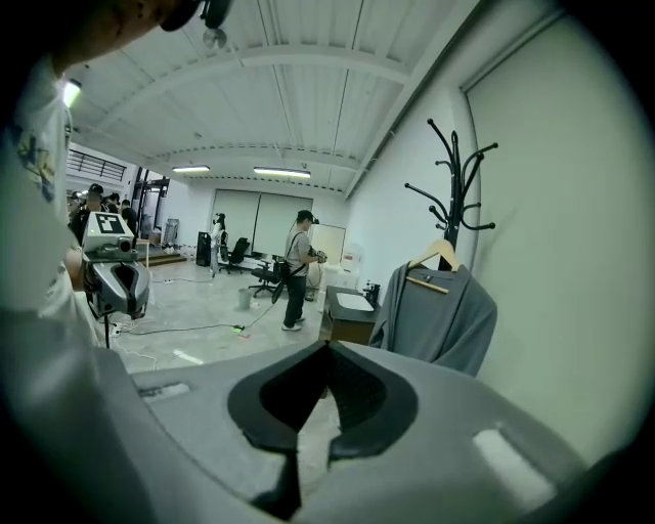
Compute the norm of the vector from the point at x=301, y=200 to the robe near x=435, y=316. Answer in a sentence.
The direct distance between the point at x=301, y=200 and the robe near x=435, y=316 works out to 470 cm.
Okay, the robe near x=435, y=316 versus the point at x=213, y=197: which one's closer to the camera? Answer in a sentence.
Comparing the robe near x=435, y=316 with the point at x=213, y=197, the nearer to the camera is the robe near x=435, y=316.
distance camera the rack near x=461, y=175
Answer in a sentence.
The rack near x=461, y=175 appears at a camera distance of 41 cm.
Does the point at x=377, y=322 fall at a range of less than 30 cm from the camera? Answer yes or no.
no
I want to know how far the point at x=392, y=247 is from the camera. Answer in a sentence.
In camera coordinates, the point at x=392, y=247 has a depth of 139 cm.
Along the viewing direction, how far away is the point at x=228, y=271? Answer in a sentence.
The distance between the lens and the point at x=228, y=271 is 399 cm.
